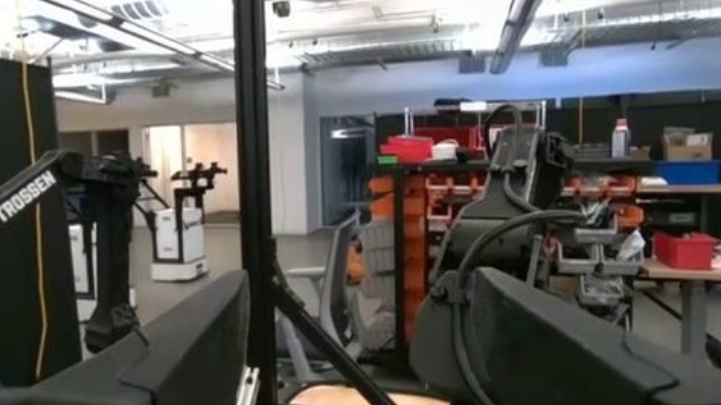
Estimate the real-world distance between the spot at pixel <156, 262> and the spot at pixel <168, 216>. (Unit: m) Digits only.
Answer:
0.45
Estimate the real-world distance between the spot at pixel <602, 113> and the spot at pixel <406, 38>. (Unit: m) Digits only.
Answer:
1.79
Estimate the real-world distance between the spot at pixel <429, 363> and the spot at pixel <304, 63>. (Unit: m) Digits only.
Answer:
4.92
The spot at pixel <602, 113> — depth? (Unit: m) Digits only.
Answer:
4.25
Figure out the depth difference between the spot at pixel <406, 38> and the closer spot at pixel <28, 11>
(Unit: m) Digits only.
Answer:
1.14
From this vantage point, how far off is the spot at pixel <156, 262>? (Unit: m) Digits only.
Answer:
4.46
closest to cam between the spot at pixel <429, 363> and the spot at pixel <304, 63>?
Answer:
spot at pixel <429, 363>
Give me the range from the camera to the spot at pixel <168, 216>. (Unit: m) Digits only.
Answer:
4.44
